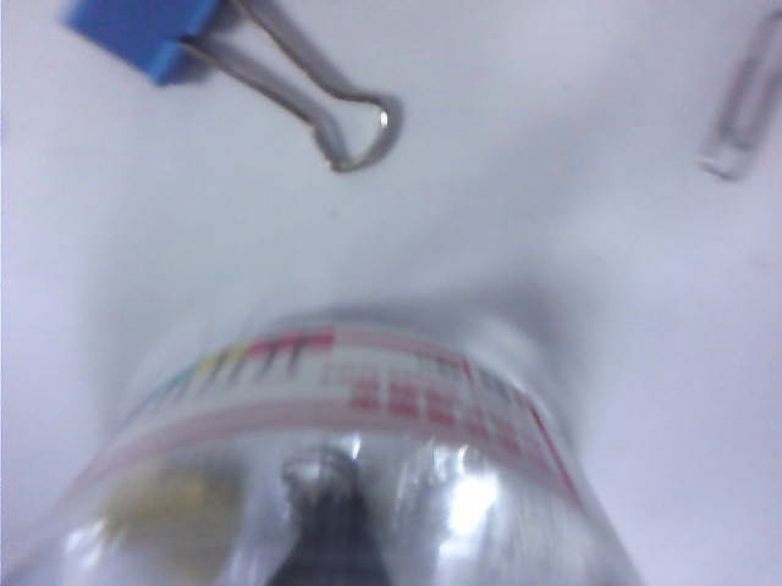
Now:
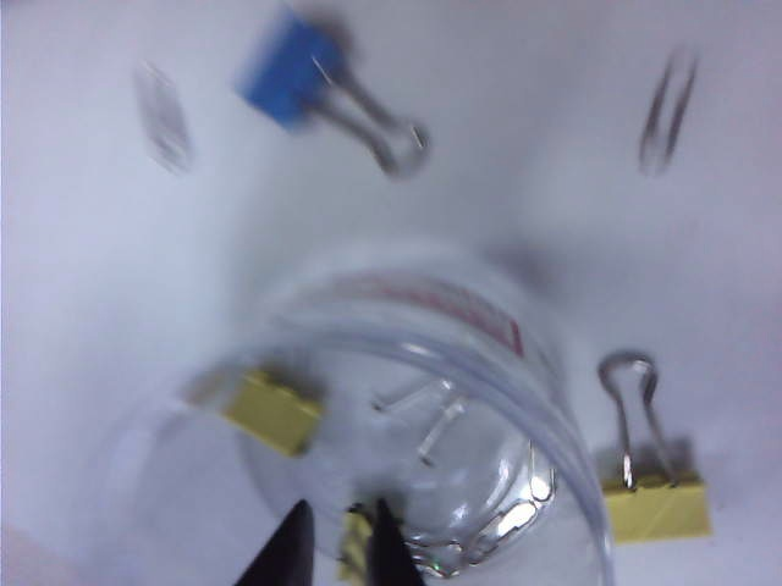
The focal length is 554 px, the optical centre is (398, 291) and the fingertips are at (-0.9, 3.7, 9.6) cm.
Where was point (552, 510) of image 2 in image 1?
out of view
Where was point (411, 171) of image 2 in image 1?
[368, 166]
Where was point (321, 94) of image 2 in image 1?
[222, 35]
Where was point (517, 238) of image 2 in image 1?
[526, 271]
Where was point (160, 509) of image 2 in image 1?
out of view
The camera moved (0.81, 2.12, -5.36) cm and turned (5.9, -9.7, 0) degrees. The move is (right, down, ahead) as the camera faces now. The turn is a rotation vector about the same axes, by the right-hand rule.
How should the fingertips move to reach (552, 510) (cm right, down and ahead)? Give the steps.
Match in image 1: out of view, so can't triangulate
Estimated depth: about 16.2 cm
Right of the camera = (x - centre x) * depth / focal length = (552 - 398) * 16.2 / 554 = 4.5 cm
Down from the camera = (y - centre y) * depth / focal length = (510 - 291) * 16.2 / 554 = 6.4 cm
Offset = (right, down, depth) - fingertips = (4.5, 6.4, 16.2) - (-0.9, 3.7, 9.6) = (5.4, 2.7, 6.6) cm
Between the fingers? no
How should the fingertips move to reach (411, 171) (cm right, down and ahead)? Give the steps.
Match in image 1: (368, 166)
Lens distortion: small
With the camera's turn undone = (368, 166) rotated by (-5.9, 9.7, 0) degrees = (462, 224)
Disparity in y = 224 - 171 = 53 px
Pixels from centre = 224 - 291 = -67 px
Depth = (focal length * move down - pixels from centre * move ahead) / disparity = (554 * 2.12 - (-67) * (-5.36)) / 53 = (1174.48 - 359.12) / 53 = 815.36 / 53 = 15.4 cm
Right of the camera = (x - centre x) * depth / focal length = (411 - 398) * 15.4 / 554 = 0.4 cm
Down from the camera = (y - centre y) * depth / focal length = (171 - 291) * 15.4 / 554 = -3.3 cm
Offset = (right, down, depth) - fingertips = (0.4, -3.3, 15.4) - (-0.9, 3.7, 9.6) = (1.3, -7.0, 5.8) cm
Between the fingers? no
